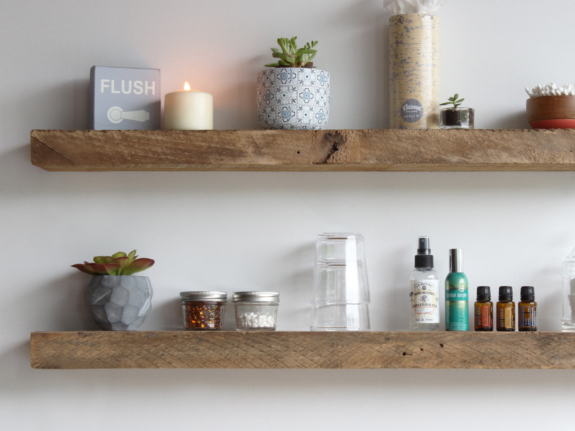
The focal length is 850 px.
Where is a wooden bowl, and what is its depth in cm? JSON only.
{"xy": [561, 112], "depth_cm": 131.2}
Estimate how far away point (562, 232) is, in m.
1.380
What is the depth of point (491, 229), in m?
1.383
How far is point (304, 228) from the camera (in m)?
1.385
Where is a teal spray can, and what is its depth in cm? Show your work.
Pixel: (456, 294)
Opposite edges: (456, 248), (456, 331)
Apparent size = 331 − 248 = 83 px
Actual size ≈ 12.6 cm
Depth = focal length × actual size / apparent size = 850 × 12.6 / 83 = 129.0 cm
